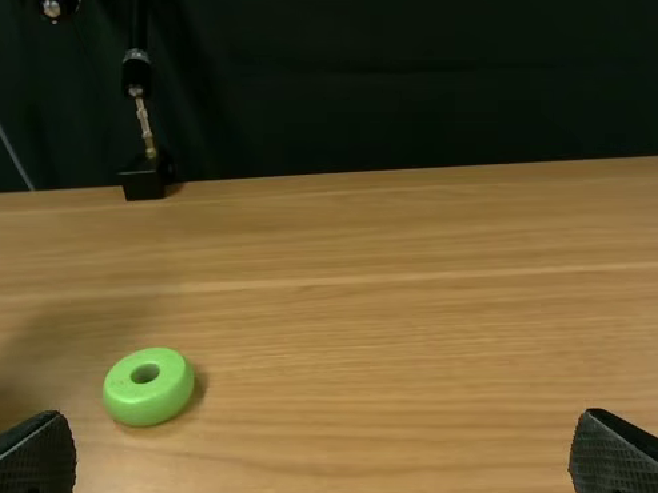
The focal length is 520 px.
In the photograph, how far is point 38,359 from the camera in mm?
357

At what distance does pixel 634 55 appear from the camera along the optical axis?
2.142ft

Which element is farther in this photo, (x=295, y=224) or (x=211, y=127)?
(x=211, y=127)

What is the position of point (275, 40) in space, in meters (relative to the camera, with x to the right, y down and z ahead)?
(-0.069, -0.265, 0.665)

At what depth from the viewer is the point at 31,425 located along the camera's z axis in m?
0.083

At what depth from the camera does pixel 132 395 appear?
11.59 inches

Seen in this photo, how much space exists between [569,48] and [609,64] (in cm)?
5.7

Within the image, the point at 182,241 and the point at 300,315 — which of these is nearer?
the point at 300,315

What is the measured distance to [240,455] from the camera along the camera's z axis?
279 millimetres

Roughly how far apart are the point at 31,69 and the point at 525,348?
2.252ft

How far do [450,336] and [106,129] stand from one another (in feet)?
1.888

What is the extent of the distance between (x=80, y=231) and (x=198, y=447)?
13.14 inches

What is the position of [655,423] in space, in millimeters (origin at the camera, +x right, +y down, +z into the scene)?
(179, 97, 283)

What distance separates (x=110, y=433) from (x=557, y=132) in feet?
2.137

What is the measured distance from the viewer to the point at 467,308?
0.381 m

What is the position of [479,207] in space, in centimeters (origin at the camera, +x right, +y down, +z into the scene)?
(15.1, -4.0, 52.4)

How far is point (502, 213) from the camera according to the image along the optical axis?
1.672 ft

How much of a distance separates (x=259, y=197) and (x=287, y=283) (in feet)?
0.589

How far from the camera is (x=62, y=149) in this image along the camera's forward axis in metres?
0.727

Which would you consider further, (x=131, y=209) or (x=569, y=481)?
(x=131, y=209)

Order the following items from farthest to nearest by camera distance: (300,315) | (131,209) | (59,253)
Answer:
(131,209) → (59,253) → (300,315)

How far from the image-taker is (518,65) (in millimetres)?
665

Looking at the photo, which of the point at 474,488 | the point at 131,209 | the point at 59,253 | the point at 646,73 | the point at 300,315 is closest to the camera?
the point at 474,488
